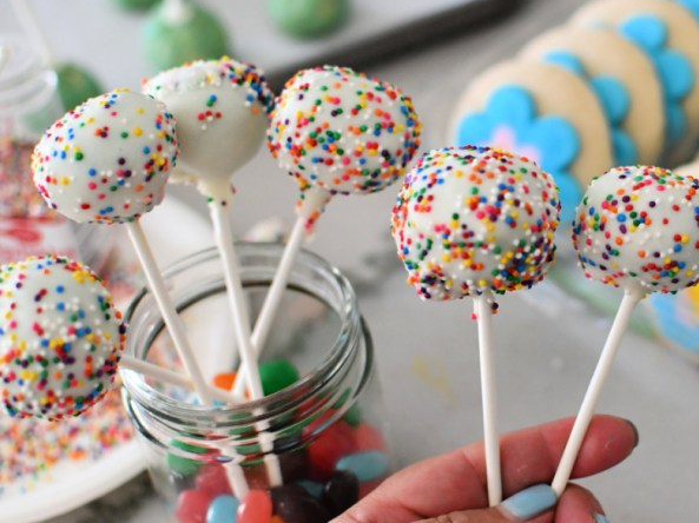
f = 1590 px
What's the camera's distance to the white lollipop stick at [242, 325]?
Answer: roughly 44.6 centimeters
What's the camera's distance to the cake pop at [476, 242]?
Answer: roughly 38.9 centimeters
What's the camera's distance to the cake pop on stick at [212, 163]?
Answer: roughly 43.1 centimeters
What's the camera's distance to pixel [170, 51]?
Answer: roughly 67.0 centimeters
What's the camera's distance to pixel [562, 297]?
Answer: roughly 57.9 centimeters
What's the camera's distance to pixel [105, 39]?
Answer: roughly 72.4 centimeters
